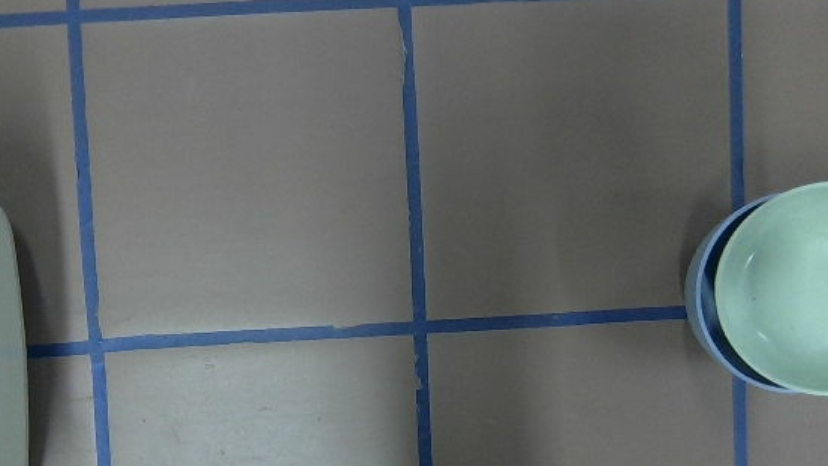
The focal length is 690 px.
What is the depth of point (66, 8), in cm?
49.6
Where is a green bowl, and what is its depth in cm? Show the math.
Location: (773, 265)
Edge pixels: (771, 200), (771, 379)
Size in the image = 379 − 200 = 179 px
Physical size ≈ 12.2 cm
Depth = focal length × physical size ÷ size in the image = 690 × 12.2 ÷ 179 = 47.0 cm
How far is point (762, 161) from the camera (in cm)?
51.2
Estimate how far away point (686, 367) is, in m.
0.52
